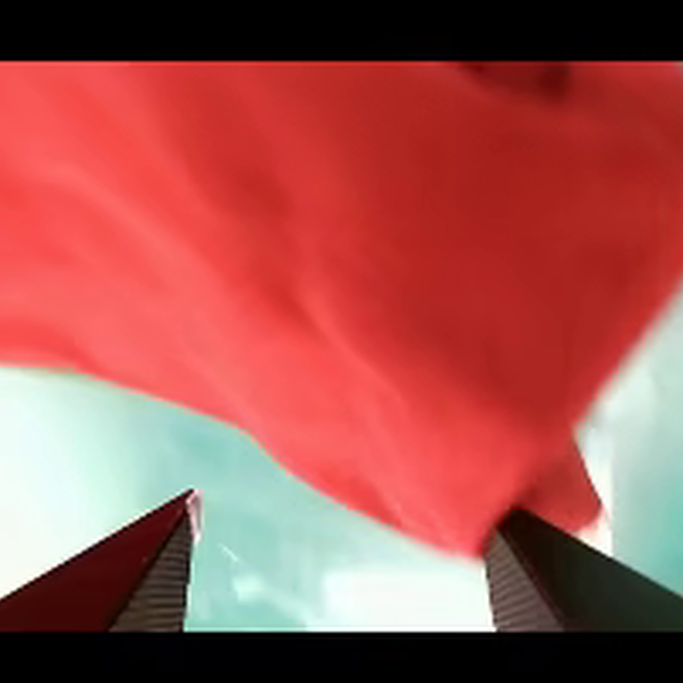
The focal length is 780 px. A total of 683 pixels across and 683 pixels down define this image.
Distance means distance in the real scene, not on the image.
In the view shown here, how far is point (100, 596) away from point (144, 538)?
0.024 m

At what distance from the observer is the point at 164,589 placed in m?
0.139

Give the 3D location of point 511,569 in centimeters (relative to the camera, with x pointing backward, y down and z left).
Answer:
(-13.9, 4.1, -3.0)

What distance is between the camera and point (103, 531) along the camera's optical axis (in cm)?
42.2

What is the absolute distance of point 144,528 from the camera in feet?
0.463

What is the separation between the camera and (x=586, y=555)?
5.01 inches

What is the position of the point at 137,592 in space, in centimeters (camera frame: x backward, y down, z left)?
(-12.4, 4.1, 3.3)

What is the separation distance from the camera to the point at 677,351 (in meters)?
0.293

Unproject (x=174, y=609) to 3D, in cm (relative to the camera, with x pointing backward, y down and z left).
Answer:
(-14.3, 5.1, 3.1)

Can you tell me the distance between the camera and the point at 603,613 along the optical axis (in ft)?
0.356

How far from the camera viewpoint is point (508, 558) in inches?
5.53

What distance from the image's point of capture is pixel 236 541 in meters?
0.405

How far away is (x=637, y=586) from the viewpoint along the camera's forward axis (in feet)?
0.381
